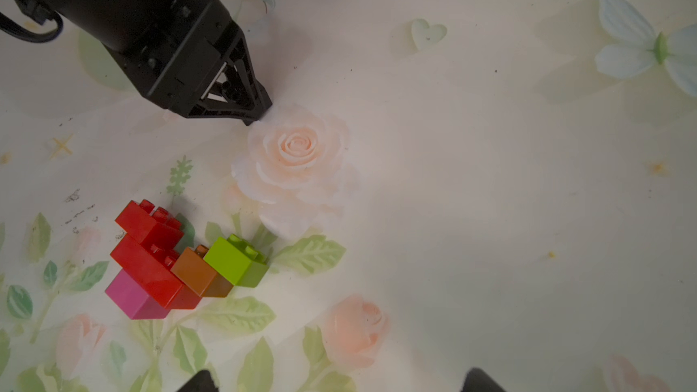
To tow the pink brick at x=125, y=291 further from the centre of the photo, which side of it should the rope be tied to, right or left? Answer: Left
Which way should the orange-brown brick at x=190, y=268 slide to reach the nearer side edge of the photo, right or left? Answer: Left
